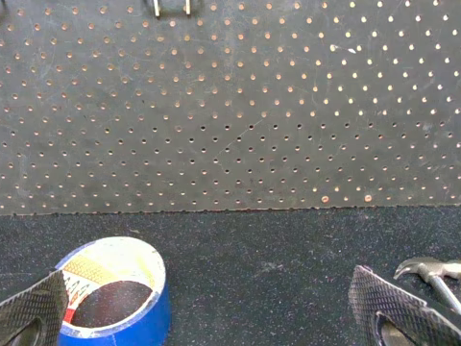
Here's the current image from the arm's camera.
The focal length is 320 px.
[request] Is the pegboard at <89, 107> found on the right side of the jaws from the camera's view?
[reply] no
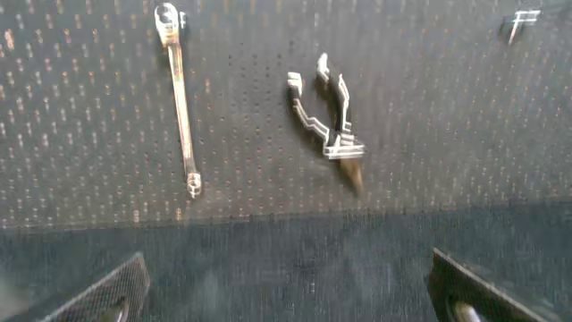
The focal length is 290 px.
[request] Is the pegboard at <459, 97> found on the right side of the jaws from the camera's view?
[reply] yes
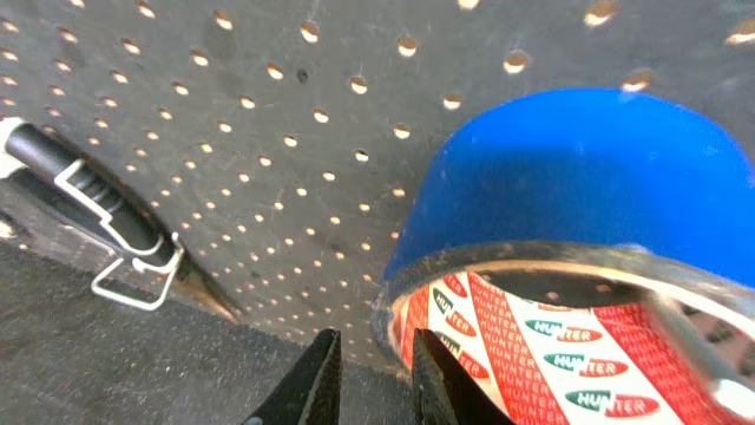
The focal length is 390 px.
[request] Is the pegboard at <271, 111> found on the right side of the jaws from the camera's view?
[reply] no
